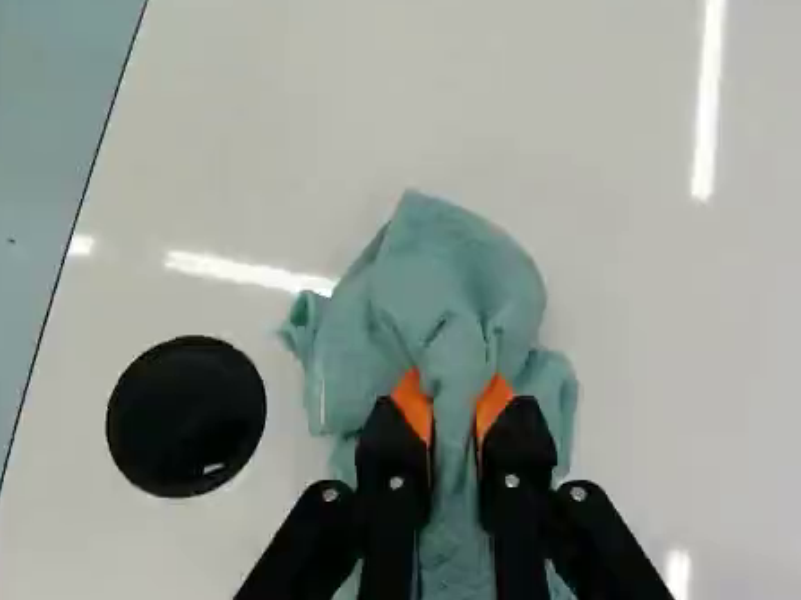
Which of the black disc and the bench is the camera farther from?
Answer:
I'd go with the bench.
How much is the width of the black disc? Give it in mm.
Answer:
Around 92 millimeters across.
